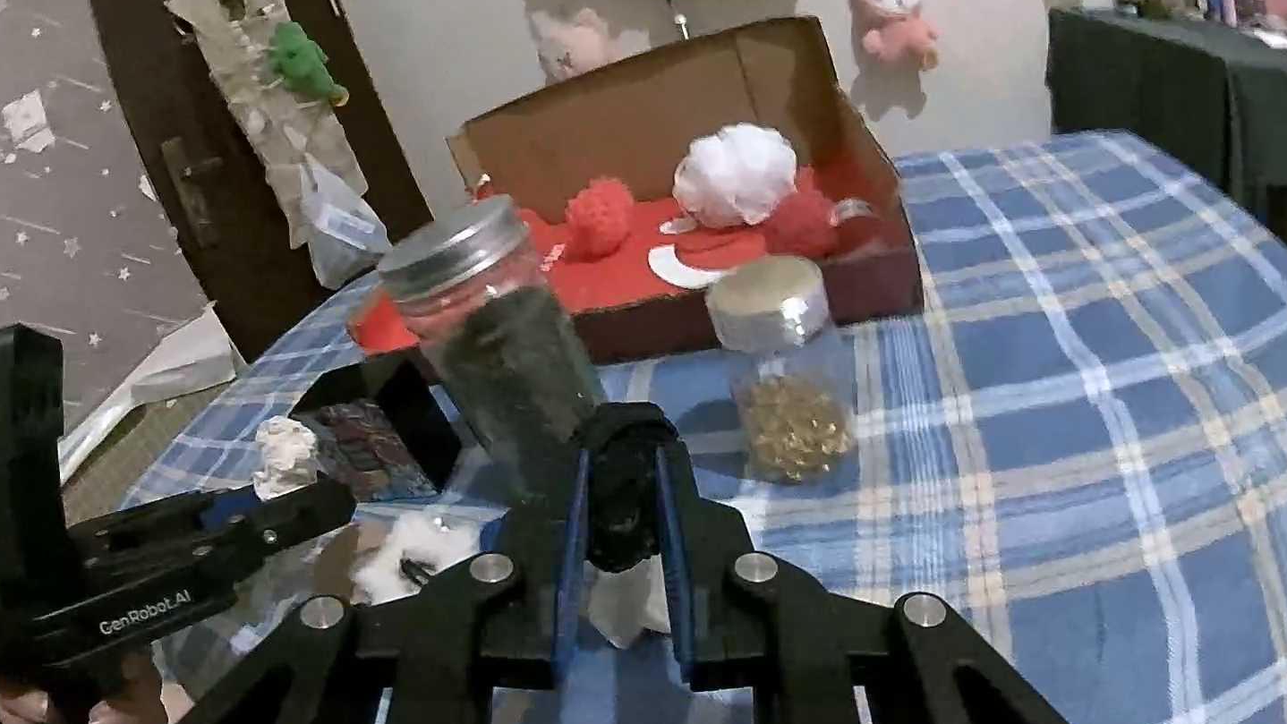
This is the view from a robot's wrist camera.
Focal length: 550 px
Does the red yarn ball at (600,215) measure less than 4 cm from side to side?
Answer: Nope
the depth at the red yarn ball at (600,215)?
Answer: 41.6 cm
